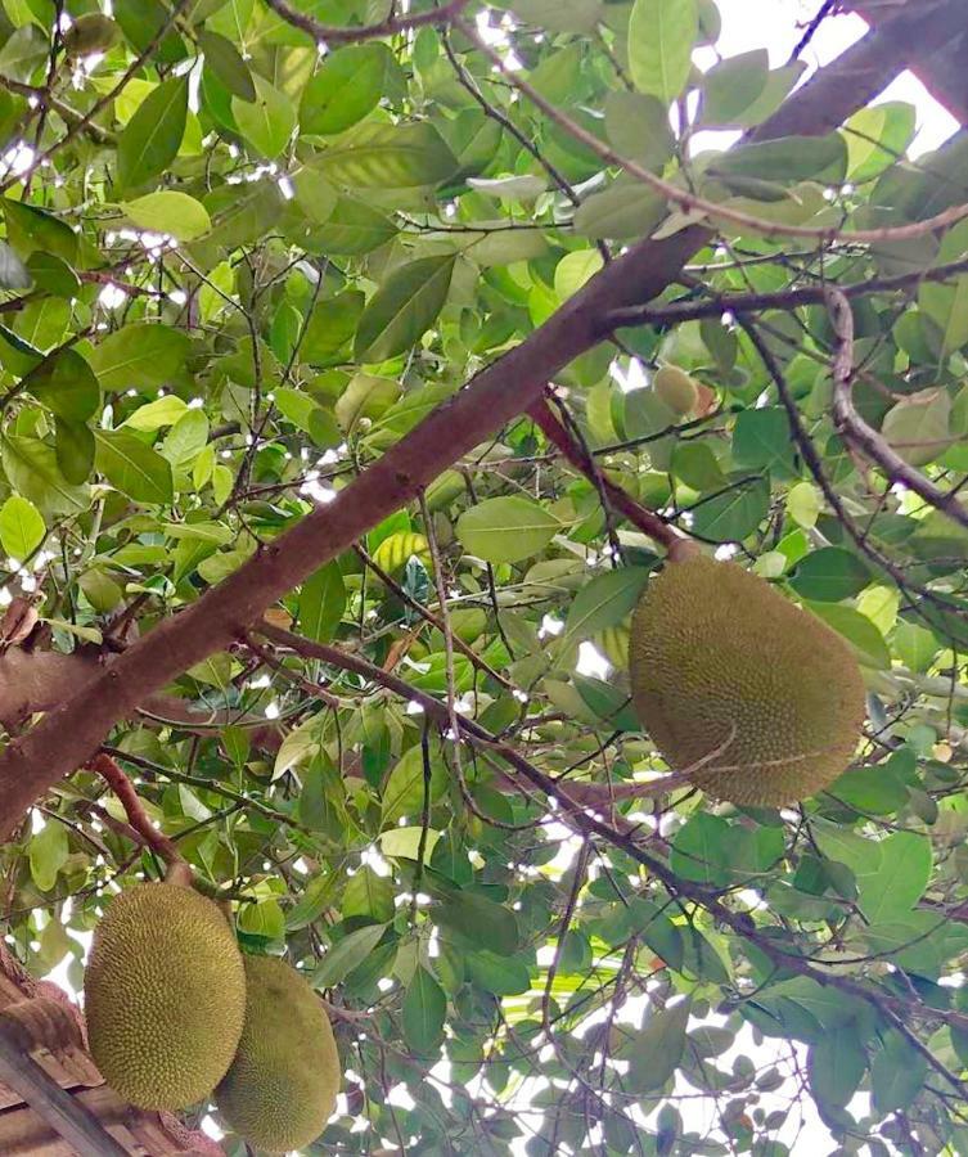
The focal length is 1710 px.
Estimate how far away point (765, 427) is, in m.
1.917
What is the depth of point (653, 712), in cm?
198.5
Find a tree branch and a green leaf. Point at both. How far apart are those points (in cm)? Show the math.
Tree branch: pixel (598, 478), depth ≈ 193.3 cm
Green leaf: pixel (388, 157), depth ≈ 177.6 cm
Offset in the image plane ≈ 39.7 cm
Depth offset = 193.3 - 177.6 = 15.7 cm
Distance = √(offset in the image plane² + depth offset²) = √(39.7² + 15.7²) = 42.7 cm
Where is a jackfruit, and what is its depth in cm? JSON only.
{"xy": [742, 685], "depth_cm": 196.1}
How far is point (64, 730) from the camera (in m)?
2.119
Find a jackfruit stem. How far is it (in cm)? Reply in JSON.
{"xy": [142, 819], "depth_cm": 237.5}
